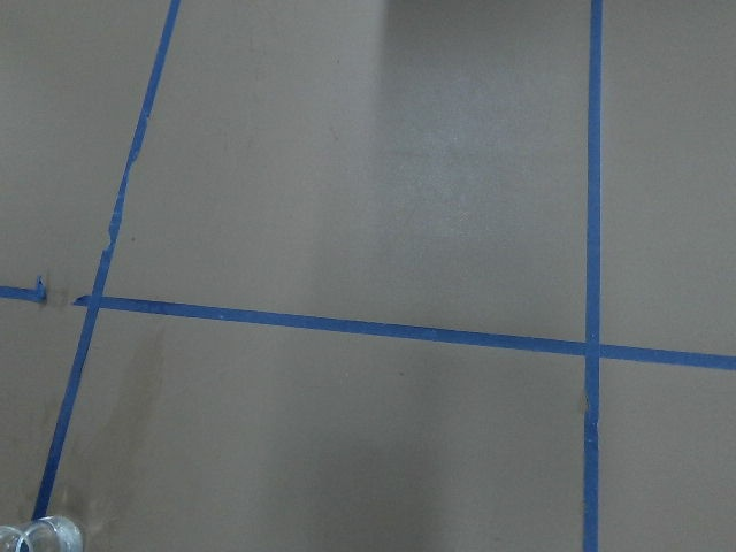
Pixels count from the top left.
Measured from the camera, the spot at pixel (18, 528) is 15.1 inches away.
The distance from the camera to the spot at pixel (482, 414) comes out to 15.4 inches.
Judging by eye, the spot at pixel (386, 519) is 14.9 inches from the camera.
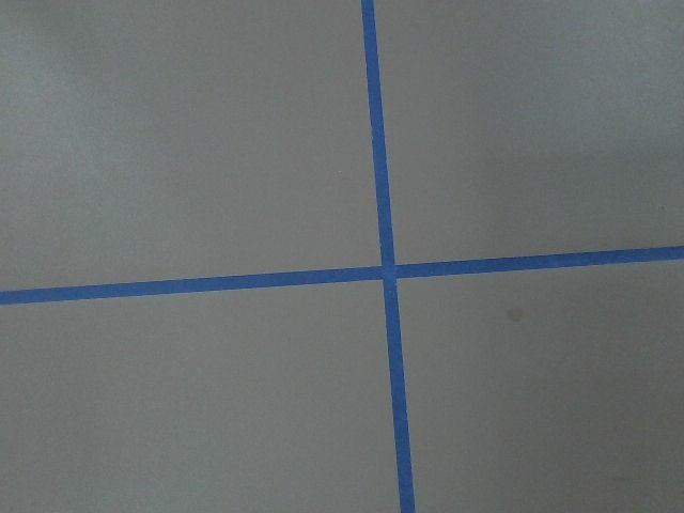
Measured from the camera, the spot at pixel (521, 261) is 14.3 inches away.
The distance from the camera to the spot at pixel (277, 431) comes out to 13.9 inches.
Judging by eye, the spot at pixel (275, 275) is 14.5 inches from the camera.
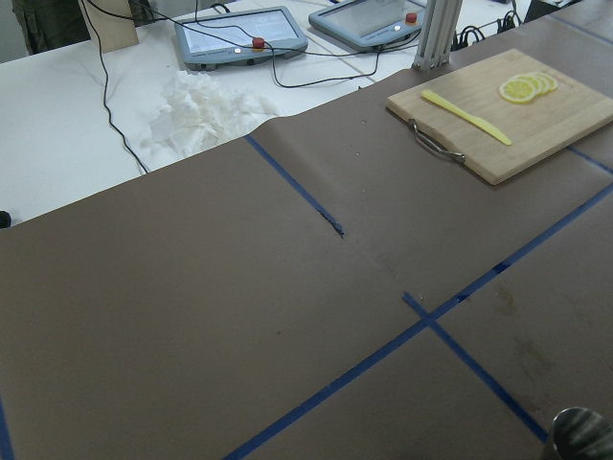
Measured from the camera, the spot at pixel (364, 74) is 40.3 inches away.
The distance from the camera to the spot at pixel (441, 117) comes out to 27.8 inches.
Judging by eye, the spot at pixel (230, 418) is 16.3 inches from the camera.
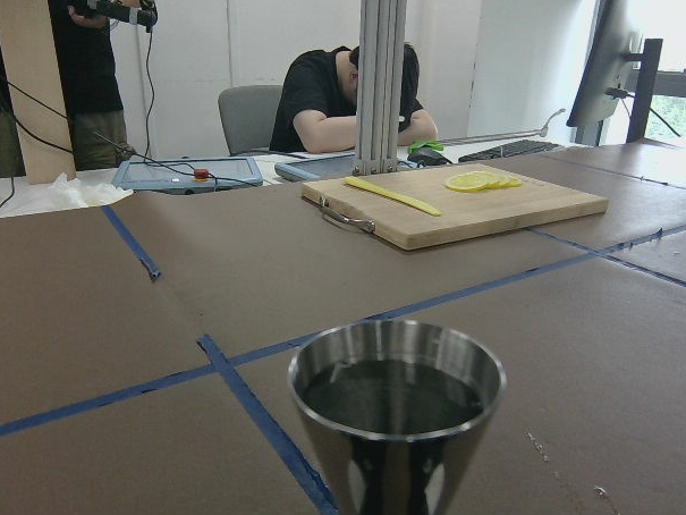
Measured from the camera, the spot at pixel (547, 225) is 24.6 inches away.
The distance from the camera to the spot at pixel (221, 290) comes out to 17.4 inches.
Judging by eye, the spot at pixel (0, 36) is 40.0 inches from the camera.
